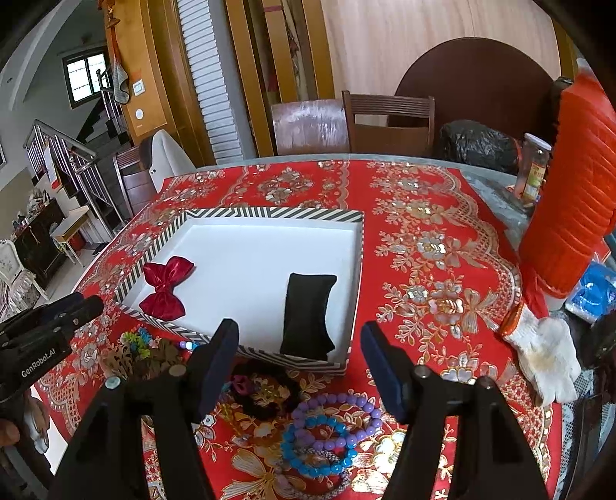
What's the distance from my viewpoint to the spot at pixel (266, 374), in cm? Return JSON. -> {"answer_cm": 21.4}
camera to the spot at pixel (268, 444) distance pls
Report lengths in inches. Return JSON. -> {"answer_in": 6.4}
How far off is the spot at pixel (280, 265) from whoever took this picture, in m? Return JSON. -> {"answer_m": 0.319}
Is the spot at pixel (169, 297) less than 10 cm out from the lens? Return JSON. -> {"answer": false}
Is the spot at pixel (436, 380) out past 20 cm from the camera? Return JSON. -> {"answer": false}
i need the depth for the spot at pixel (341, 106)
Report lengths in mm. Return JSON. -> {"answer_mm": 812}
